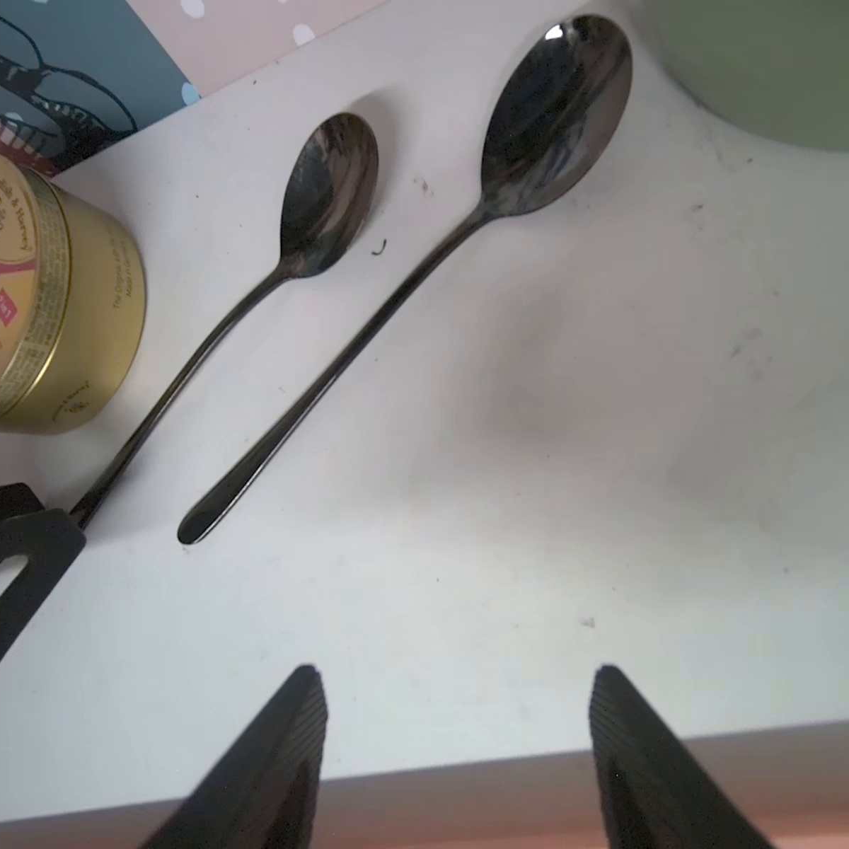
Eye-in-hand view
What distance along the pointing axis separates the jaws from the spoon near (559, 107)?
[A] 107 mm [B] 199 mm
[A] 107 mm
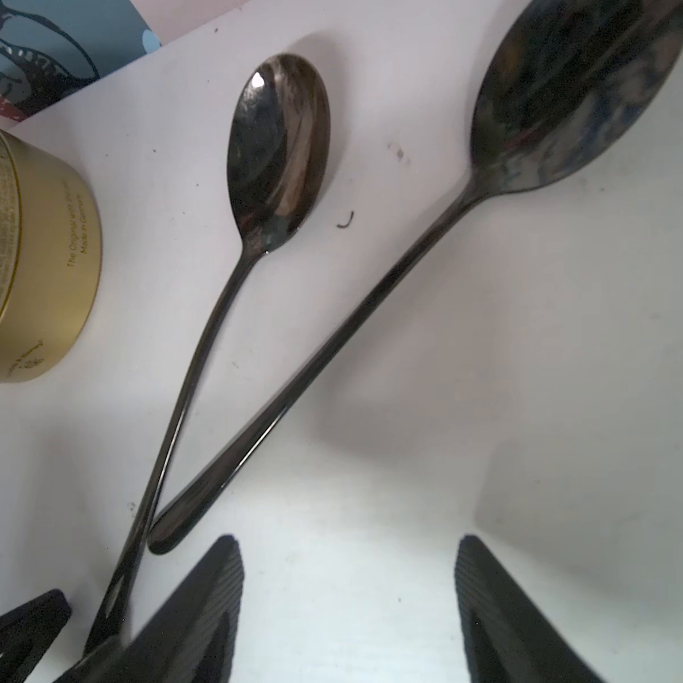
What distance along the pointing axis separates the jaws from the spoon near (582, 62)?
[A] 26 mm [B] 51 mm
[B] 51 mm
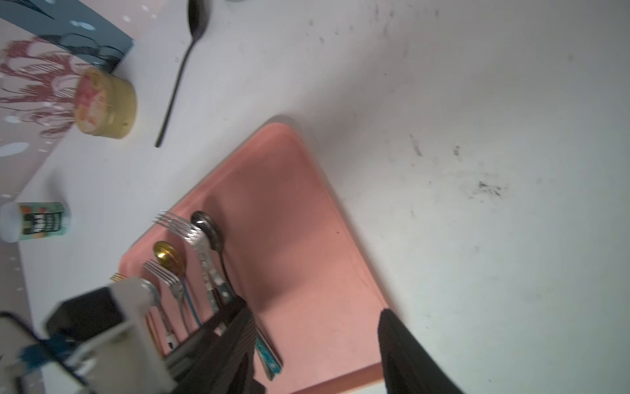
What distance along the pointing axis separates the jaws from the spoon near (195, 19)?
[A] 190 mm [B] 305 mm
[B] 305 mm
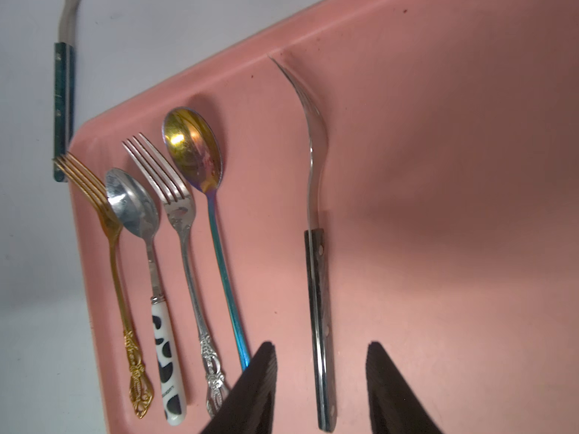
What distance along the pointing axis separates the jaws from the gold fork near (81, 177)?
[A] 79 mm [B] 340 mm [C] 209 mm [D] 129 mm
[D] 129 mm
